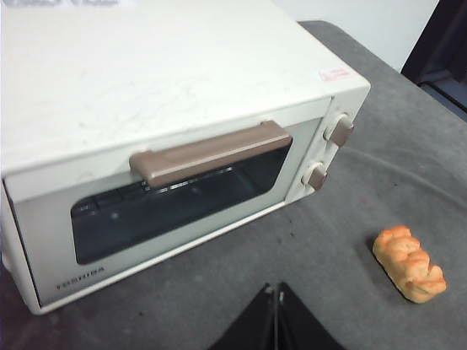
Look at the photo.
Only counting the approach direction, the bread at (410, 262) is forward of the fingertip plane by 32.7 cm.
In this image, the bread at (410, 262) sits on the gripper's right.
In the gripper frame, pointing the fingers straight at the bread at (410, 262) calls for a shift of 17.0 cm right and 17.2 cm down.
